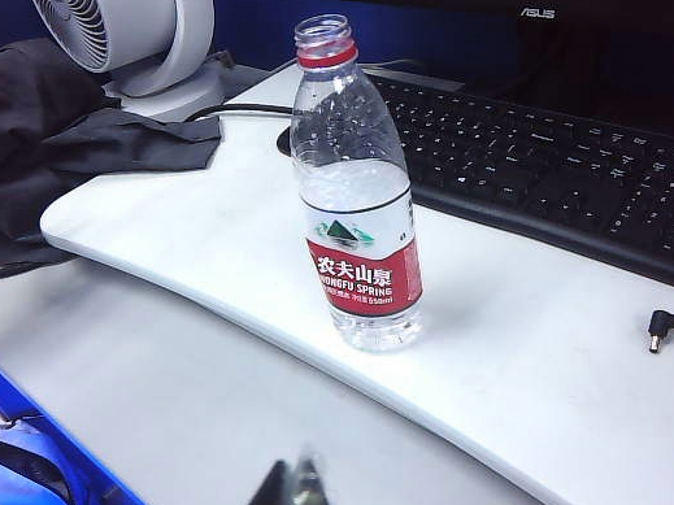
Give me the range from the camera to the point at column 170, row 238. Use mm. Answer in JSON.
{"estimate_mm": 566}
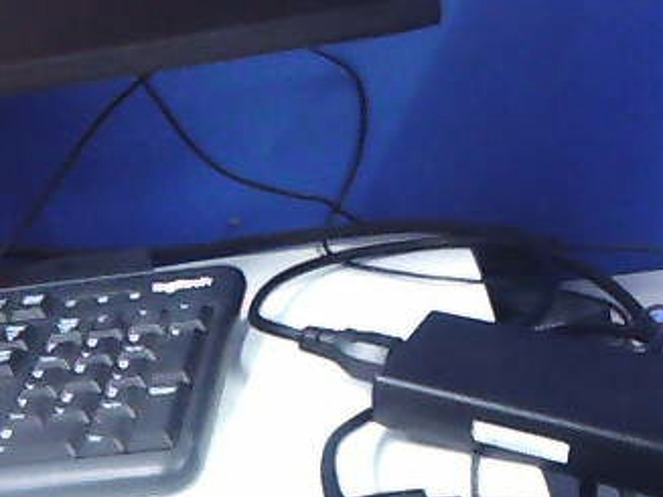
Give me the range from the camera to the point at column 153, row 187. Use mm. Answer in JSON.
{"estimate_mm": 588}
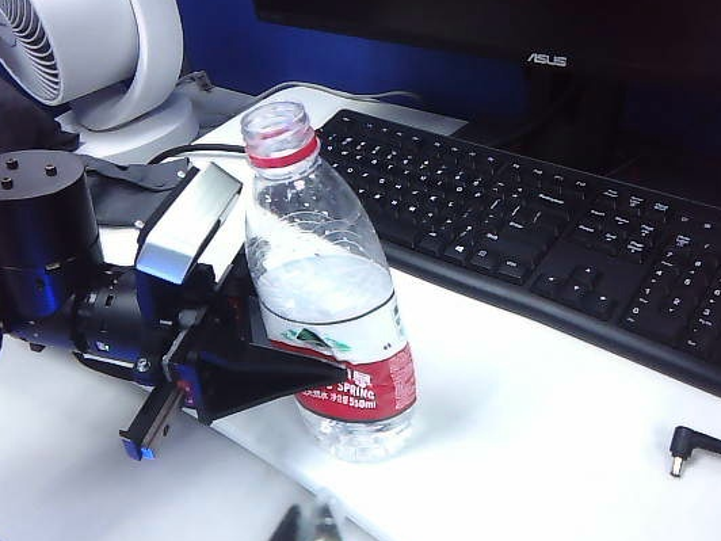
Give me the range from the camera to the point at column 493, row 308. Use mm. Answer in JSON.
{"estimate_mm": 468}
